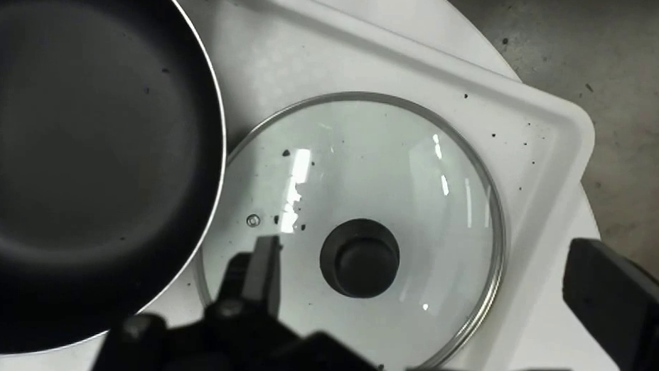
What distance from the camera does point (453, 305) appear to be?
17.32 inches

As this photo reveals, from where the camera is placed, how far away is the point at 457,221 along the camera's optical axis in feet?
1.41

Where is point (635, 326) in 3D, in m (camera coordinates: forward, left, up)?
(0.128, -0.075, -0.035)

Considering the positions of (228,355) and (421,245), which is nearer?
(228,355)

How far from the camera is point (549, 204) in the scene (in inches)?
16.29

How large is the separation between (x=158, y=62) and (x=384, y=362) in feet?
0.99

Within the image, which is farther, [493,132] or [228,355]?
[493,132]

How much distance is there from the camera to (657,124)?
120.8cm

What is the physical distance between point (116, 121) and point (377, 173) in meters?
0.20

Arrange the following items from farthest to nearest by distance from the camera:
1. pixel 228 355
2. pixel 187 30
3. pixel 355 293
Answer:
pixel 355 293
pixel 187 30
pixel 228 355

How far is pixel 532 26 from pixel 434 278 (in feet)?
2.95

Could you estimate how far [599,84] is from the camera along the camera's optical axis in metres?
1.18

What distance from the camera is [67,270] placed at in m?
0.40

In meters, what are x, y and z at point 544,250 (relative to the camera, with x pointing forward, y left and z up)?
(0.418, -0.171, -0.052)

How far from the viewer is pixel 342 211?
1.377 ft

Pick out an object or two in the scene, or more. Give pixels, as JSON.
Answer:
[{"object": "glass lid", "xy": [357, 202]}]

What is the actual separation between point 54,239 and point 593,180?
1.15m

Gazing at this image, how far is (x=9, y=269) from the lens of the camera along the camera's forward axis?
1.284 feet
